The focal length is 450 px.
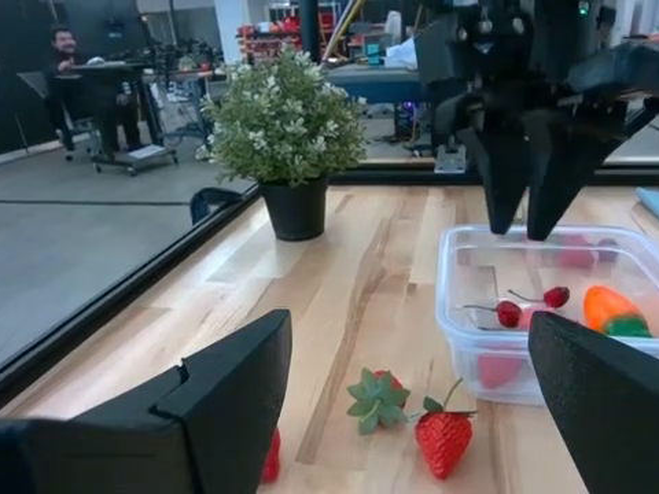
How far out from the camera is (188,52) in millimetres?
3665

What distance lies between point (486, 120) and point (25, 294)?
2302mm

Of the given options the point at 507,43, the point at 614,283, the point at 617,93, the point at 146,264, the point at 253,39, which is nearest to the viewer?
the point at 617,93

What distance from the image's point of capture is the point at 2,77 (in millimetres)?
3589

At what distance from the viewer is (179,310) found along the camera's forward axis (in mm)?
440

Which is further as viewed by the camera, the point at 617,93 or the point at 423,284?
the point at 423,284

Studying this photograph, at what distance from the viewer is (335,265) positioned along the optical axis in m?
0.488

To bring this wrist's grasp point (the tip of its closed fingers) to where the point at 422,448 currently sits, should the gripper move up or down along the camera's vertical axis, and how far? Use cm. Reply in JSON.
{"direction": "down", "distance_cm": 9.9}

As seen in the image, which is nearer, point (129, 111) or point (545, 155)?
point (545, 155)

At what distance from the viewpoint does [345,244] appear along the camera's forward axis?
1.740ft

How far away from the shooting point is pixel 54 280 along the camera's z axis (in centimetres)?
215.6

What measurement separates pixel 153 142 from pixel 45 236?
54.90 inches

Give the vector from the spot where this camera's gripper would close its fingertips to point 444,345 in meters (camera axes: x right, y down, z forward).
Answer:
(0.073, 0.060, 0.245)

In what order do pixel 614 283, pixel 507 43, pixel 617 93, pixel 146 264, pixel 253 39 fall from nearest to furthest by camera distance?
1. pixel 617 93
2. pixel 507 43
3. pixel 614 283
4. pixel 146 264
5. pixel 253 39

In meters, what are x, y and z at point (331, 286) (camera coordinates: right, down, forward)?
(0.003, 0.040, 0.451)

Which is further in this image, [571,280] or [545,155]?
[571,280]

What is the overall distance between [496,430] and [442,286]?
98 millimetres

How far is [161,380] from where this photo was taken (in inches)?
2.80

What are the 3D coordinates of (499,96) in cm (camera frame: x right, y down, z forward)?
(10.7, -9.5, 27.2)

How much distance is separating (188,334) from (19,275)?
7.445ft

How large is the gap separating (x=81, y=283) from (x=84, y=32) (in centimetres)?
245.5

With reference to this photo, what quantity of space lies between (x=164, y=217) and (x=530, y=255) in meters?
2.606

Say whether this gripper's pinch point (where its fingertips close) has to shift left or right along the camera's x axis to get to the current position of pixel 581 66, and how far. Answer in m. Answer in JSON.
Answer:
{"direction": "right", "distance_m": 0.101}

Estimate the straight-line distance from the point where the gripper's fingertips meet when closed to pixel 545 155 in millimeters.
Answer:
185

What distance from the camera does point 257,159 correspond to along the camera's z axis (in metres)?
0.487

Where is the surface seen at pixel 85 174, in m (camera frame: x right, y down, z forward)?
(-1.916, -0.570, 3.701)

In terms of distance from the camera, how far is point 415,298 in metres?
0.416
